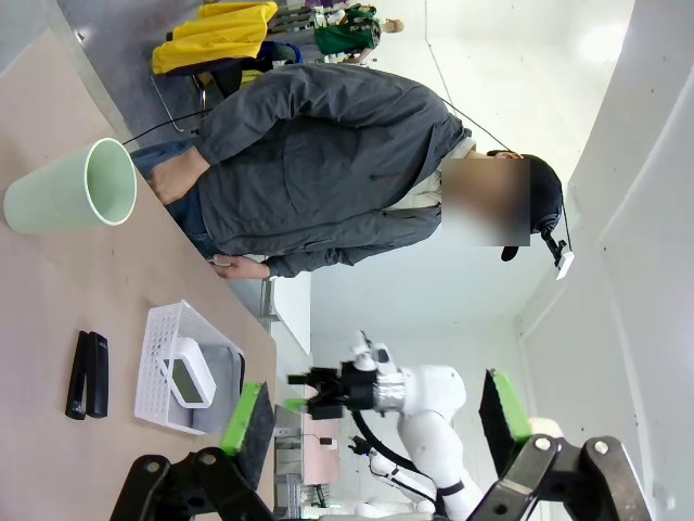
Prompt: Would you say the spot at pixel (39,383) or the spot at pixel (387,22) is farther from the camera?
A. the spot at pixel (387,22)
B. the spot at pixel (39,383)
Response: A. the spot at pixel (387,22)

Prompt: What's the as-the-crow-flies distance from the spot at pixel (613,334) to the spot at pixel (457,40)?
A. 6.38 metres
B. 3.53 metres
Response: B. 3.53 metres

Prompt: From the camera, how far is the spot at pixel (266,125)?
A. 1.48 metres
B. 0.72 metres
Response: B. 0.72 metres

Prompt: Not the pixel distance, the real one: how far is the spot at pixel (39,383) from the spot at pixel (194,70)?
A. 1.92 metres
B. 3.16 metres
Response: A. 1.92 metres

